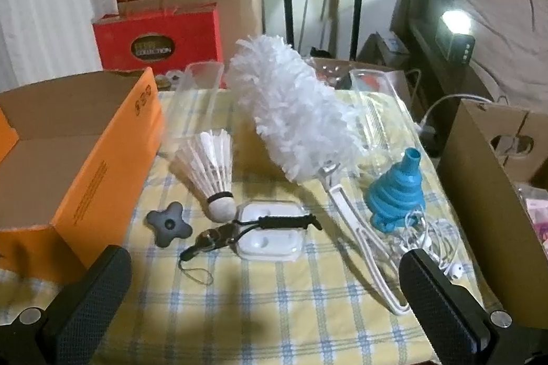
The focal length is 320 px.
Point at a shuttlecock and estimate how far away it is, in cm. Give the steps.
Location: (205, 158)
Opposite edges: (203, 132), (209, 217)
Apparent size = sqrt((209 - 203)^2 + (217 - 132)^2) = 85 px
Real size ≈ 8.0 cm
Distance = focal length * real size / apparent size = 320 * 8.0 / 85 = 30.1 cm
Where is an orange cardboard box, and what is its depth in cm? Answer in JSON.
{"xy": [47, 167], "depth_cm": 36.8}
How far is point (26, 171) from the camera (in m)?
0.366
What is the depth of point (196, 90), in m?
0.498
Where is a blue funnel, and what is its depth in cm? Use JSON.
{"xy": [397, 191], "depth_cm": 28.7}
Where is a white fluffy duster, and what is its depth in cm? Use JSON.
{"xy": [307, 129], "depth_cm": 25.8}
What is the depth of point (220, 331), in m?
0.219
